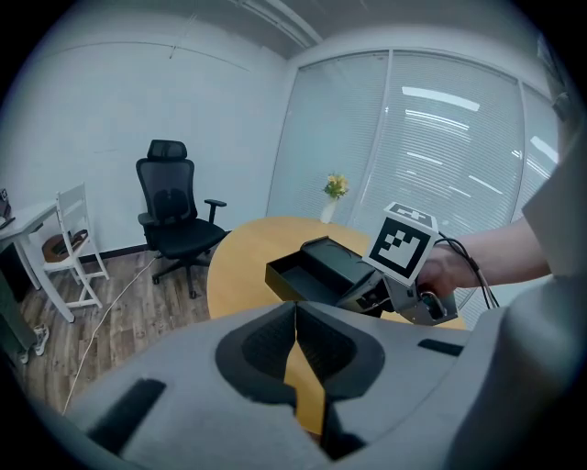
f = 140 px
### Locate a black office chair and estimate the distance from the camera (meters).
[170, 198], 0.952m

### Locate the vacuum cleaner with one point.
I can't spot any vacuum cleaner.

